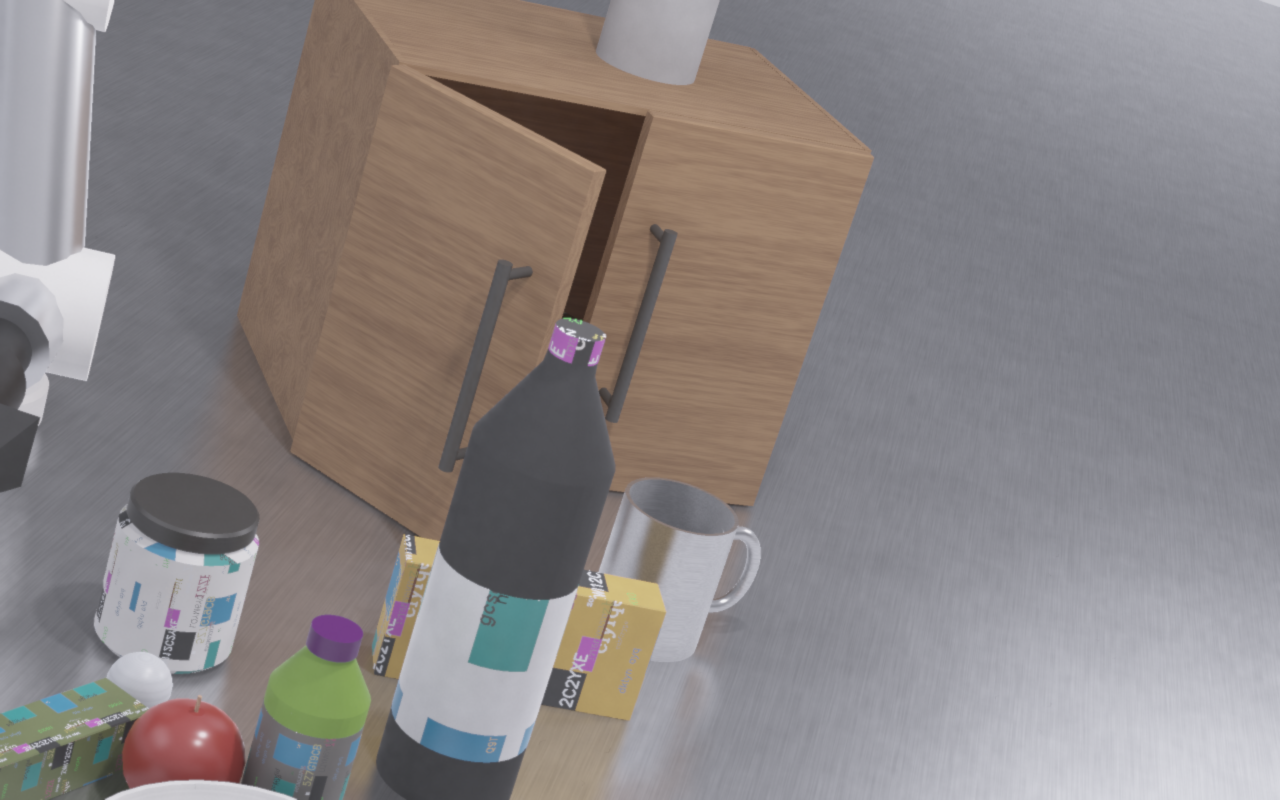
The range from the camera to the bottle located at <312, 716> is 1.31 m.
The mug located at <678, 555> appears at a camera distance of 1.65 m.
The z-distance from the camera to the ball located at <142, 677> is 1.41 m.
The direct distance between the bottle located at <312, 716> and the spot at <643, 471> works out to 0.66 m.
